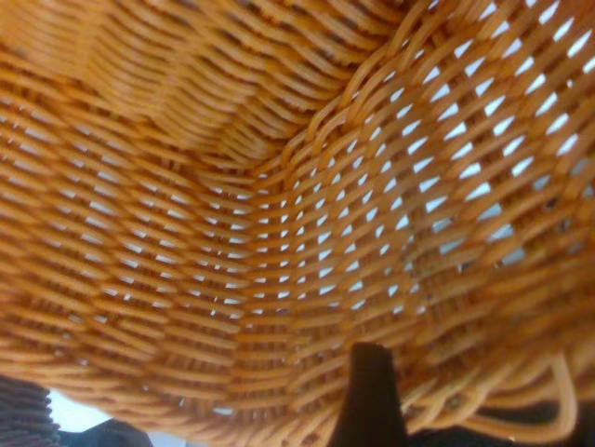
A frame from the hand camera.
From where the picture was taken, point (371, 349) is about 12 cm away.
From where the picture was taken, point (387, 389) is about 10 cm away.
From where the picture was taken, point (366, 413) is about 10 cm away.
